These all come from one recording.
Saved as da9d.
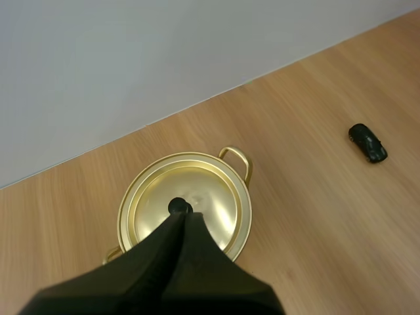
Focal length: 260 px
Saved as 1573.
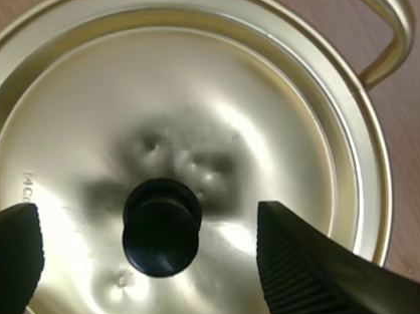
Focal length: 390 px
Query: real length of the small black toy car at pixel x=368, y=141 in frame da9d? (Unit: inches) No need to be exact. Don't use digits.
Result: Three inches.
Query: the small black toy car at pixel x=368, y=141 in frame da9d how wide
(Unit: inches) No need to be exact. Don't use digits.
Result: One inch.
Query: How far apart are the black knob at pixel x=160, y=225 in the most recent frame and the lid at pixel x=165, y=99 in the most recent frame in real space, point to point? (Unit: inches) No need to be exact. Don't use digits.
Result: Two inches.
